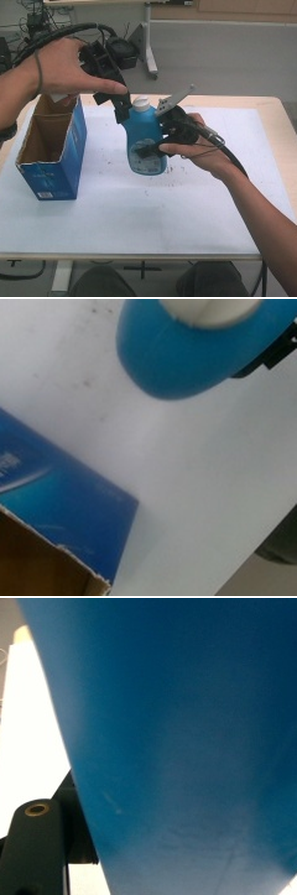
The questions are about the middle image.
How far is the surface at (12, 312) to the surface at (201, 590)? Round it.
~38 centimetres.
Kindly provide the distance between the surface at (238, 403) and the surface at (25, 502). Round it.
~23 centimetres.
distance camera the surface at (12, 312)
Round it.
~37 centimetres.
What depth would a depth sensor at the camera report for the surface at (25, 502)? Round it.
~27 centimetres.
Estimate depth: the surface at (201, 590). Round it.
~43 centimetres.
